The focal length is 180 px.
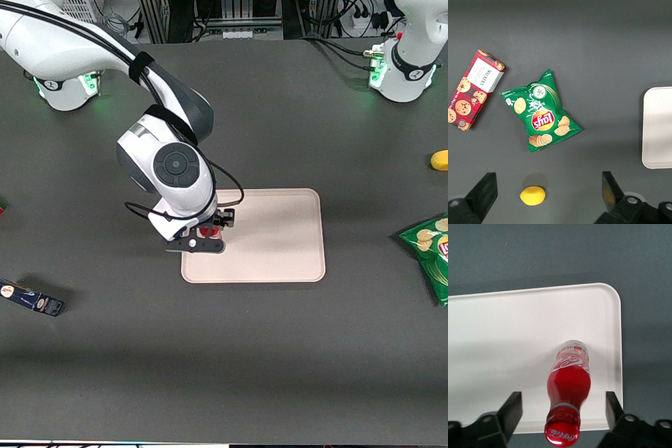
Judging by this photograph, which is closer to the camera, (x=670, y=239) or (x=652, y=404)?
(x=670, y=239)

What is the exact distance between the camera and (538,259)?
11.36 inches

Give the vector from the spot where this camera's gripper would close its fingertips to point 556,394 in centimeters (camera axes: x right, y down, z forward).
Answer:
(-0.4, 0.3, 2.0)

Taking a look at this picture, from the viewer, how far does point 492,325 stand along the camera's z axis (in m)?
0.319

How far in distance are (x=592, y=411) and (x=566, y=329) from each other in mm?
167

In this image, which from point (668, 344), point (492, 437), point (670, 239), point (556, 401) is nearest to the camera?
point (492, 437)

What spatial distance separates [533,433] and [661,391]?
0.260 m

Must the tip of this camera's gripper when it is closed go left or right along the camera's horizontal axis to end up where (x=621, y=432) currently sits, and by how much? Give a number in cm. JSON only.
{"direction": "right", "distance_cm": 2.8}

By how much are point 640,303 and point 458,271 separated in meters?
0.305

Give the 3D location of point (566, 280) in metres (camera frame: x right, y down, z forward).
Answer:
(0.011, -0.090, 0.292)

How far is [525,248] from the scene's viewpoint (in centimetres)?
28.7

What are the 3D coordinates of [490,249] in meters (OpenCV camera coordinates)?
(-0.110, -0.138, 0.293)

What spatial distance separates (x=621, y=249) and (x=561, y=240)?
0.311 ft

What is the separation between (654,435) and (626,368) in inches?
9.27

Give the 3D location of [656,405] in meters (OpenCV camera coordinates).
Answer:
(0.182, 0.132, 0.325)

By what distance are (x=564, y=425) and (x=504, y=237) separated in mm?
283

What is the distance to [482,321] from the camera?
319 millimetres

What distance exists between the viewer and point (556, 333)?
31.1cm

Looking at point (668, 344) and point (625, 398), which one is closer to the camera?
point (668, 344)

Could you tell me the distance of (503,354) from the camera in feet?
1.081

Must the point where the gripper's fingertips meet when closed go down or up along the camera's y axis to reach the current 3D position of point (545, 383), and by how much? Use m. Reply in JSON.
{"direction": "down", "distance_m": 0.035}

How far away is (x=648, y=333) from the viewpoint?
29.7 centimetres

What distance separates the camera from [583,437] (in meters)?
0.355

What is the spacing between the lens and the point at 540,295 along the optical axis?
0.299 meters

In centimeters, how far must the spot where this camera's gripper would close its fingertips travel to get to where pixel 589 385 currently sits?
5.3

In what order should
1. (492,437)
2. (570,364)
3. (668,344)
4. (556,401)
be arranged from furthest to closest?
(668,344)
(570,364)
(556,401)
(492,437)
